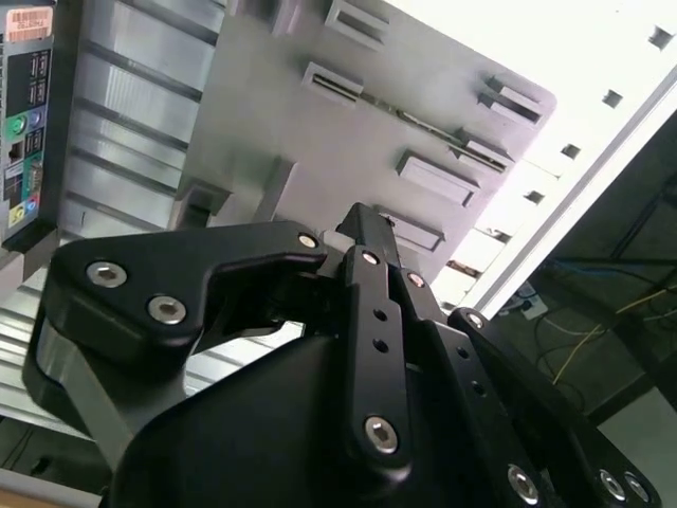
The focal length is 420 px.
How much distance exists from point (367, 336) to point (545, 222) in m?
0.29

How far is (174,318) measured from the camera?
0.237 ft

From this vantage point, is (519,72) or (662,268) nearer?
(519,72)

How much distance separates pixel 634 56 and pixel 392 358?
0.29 meters

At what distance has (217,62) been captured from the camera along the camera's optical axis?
27.0cm

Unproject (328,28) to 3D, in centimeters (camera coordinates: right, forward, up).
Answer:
(-0.5, 25.4, 13.6)

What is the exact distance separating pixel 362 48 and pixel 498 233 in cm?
17.7

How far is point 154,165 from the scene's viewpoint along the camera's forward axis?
0.32m

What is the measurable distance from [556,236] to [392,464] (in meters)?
0.32

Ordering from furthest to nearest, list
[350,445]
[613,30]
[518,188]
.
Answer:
[518,188]
[613,30]
[350,445]

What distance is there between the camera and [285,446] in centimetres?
6.5

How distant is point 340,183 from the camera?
308mm

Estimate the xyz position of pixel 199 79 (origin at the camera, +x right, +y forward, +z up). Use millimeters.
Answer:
(-93, 281, 115)

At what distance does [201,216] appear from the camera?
30.8 cm

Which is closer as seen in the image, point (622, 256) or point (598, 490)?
point (598, 490)

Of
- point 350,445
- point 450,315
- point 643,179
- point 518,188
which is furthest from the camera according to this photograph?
point 643,179

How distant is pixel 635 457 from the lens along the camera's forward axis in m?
1.60

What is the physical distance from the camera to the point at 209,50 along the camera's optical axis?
0.888ft

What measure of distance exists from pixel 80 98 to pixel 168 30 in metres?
0.08

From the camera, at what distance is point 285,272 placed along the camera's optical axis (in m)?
0.11

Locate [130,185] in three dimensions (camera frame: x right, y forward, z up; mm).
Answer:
(-160, 324, 51)

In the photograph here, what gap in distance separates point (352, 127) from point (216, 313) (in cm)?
21.4

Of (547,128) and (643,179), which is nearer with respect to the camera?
(547,128)
